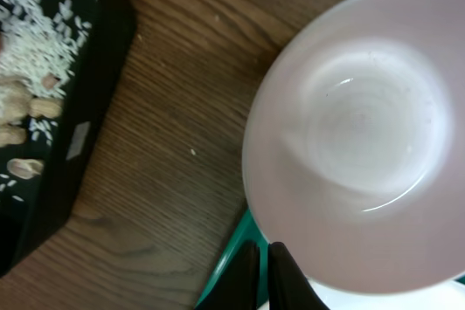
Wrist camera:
After flipping this image so top swaps with bottom, is the bowl at column 392, row 161 on the left or right?
Answer:
right
With the camera held level facing south, which way from centre lies the bowl at column 392, row 161, west or east?
Answer:
west
